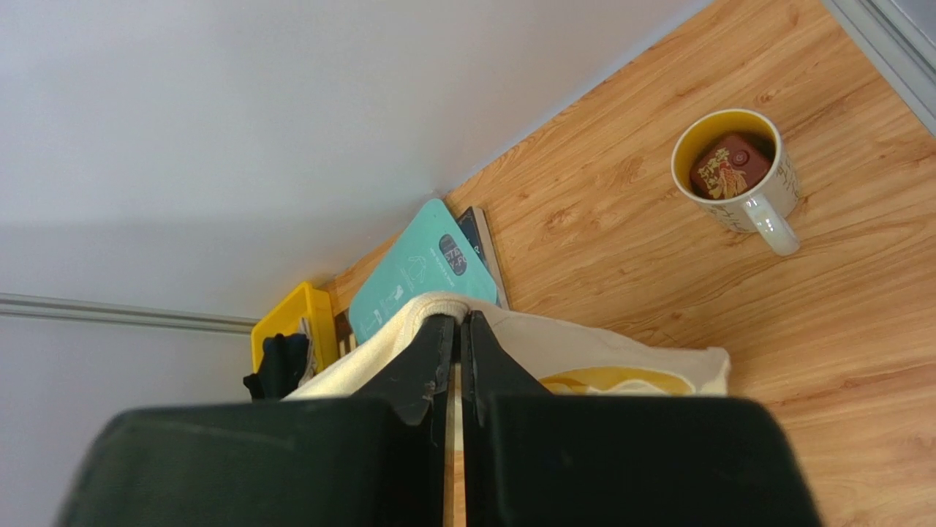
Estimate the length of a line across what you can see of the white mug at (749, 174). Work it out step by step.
Actual size ≈ 12.8 cm
Edges: (689, 127), (792, 209)
Size in the image = sqrt((792 - 689)^2 + (209 - 127)^2) = 132 px
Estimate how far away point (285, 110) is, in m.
0.59
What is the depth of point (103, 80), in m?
0.49
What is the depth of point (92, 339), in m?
0.89
